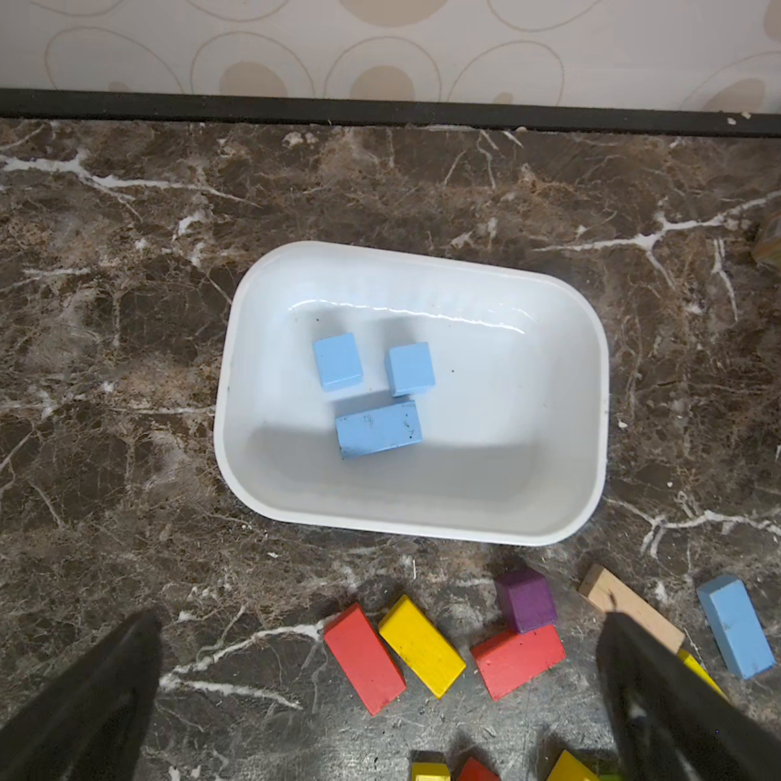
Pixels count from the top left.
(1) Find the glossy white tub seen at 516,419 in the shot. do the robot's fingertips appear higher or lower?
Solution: Lower.
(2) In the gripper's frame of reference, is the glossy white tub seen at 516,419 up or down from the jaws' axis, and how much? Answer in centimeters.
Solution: Down by 8.6 centimeters.
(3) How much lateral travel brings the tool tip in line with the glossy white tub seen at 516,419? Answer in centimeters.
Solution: Right by 10.6 centimeters.
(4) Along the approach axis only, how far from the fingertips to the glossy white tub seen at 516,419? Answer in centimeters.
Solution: About 23.2 centimeters.
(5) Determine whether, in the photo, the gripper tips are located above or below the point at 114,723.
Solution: Above.
